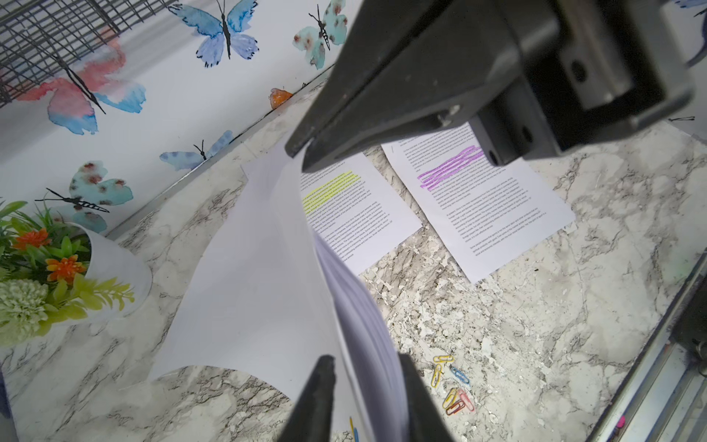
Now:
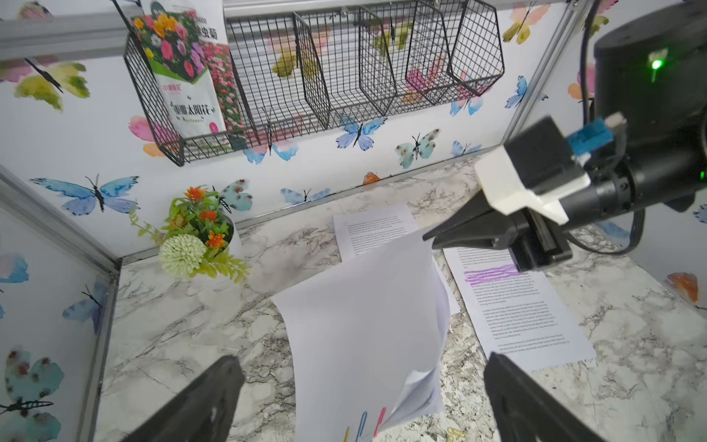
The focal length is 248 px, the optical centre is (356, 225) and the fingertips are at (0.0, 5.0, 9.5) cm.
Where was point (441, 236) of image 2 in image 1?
[320, 138]
